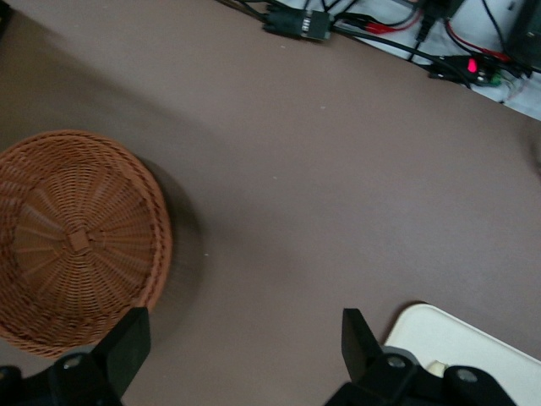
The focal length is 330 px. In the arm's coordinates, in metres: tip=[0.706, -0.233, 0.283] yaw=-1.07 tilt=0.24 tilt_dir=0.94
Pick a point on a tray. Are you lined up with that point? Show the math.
Tray: pixel (461, 342)
Where the gripper would land: (284, 257)
Offset right in the picture ≈ 0.222 m
Offset up in the picture ≈ -0.107 m
Picture right, in the arm's axes = (cos(yaw), sin(yaw)) = (cos(-1.07), sin(-1.07)) = (0.480, -0.877)
Picture up, in the arm's axes = (-sin(yaw), cos(yaw)) = (0.877, 0.480)
Move = offset right · picture right + offset up · picture up = 0.222 · (0.480, -0.877) + (-0.107) · (0.877, 0.480) = (0.013, -0.246) m
New position = tip + move = (0.706, -0.233) + (0.013, -0.246) = (0.719, -0.479) m
Distance to move = √(0.013² + (-0.246)²) = 0.246 m
Lined up (within 0.02 m)? 0.246 ≥ 0.02, so no
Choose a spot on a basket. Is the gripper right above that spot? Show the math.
Basket: pixel (80, 241)
Where the gripper would land: (284, 257)
Offset right in the picture ≈ -0.282 m
Offset up in the picture ≈ 0.023 m
Picture right, in the arm's axes = (cos(yaw), sin(yaw)) = (cos(-1.07), sin(-1.07)) = (0.480, -0.877)
Picture up, in the arm's axes = (-sin(yaw), cos(yaw)) = (0.877, 0.480)
Move = offset right · picture right + offset up · picture up = -0.282 · (0.480, -0.877) + 0.023 · (0.877, 0.480) = (-0.115, 0.258) m
New position = tip + move = (0.706, -0.233) + (-0.115, 0.258) = (0.591, 0.025) m
Distance to move = √((-0.115)² + 0.258²) = 0.282 m
Lined up (within 0.02 m)? 0.282 ≥ 0.02, so no
